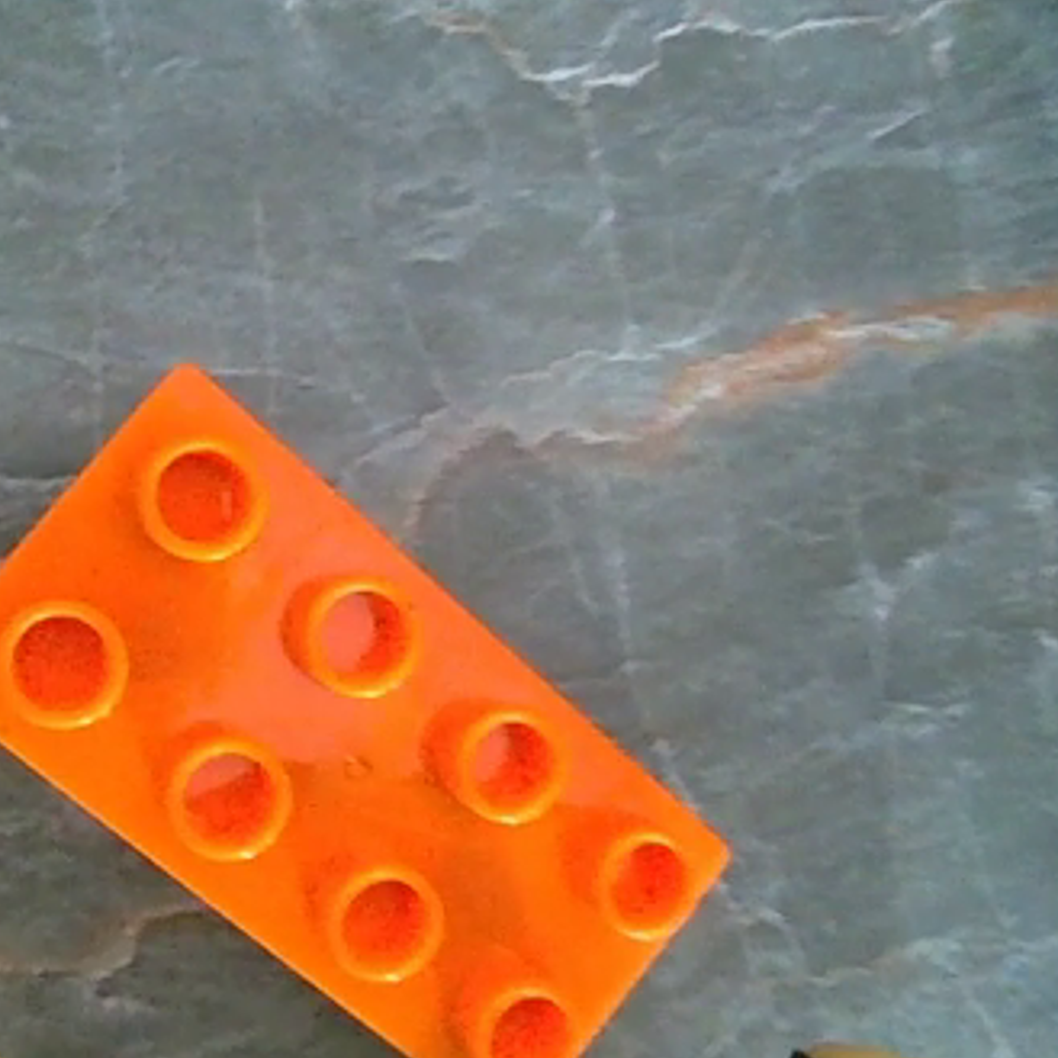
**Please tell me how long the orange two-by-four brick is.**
0.061 m, roughly.

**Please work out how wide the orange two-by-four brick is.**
Approximately 0.030 m.

